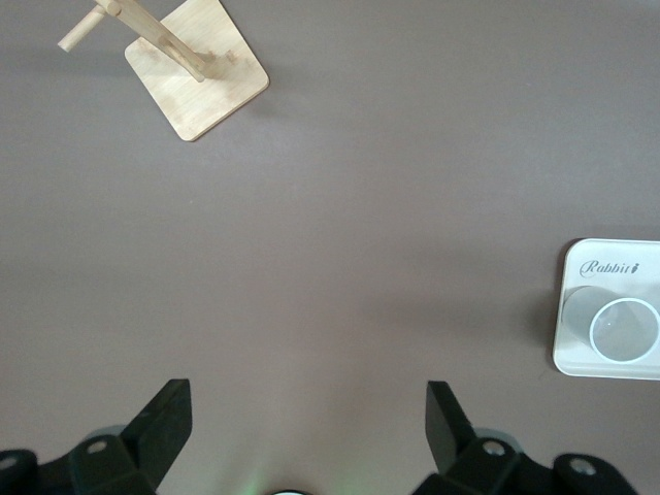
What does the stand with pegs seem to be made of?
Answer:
It seems to be made of light-coloured wood.
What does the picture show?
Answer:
A robot's view of a grey surface with a wooden peg stand at the top left, a white cup on a white tray at the right, and black gripper fingers at the bottom.
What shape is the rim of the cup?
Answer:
Round, like a circle
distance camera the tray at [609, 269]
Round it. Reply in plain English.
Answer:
Its depth is about 24 in.
